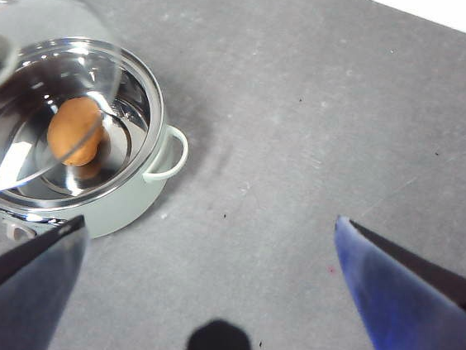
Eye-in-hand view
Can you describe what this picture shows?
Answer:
A pot with a shiny metal inside sits at the left on a grey surface, with a rounded orange-brown item inside and what looks like a clear lid over part of it. Two gripper fingers reach in from the lower left and right. Most of the surface is otherwise empty.
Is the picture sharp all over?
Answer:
No, the gripper fingers near the bottom edge look blurry, while the surface behind them is clearer.
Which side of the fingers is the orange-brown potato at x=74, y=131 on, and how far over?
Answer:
Left by 0.169 metres
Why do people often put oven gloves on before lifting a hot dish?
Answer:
The thick padding protects their hands from being burned.
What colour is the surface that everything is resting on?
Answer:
Grey
